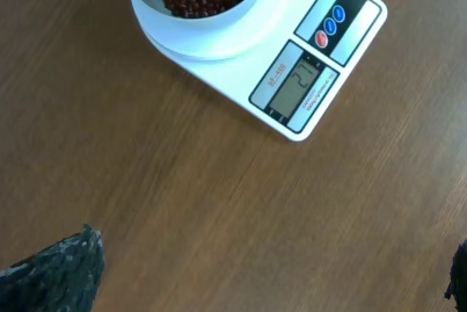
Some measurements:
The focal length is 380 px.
how far left or right do the fingers have to go to be in line with the display at column 294, row 89

right: 0.4 inches

From the fingertips, how far forward (along the gripper axis) is the scale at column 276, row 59?

10.1 inches

how far ahead along the gripper direction is the display at column 294, row 89

9.6 inches

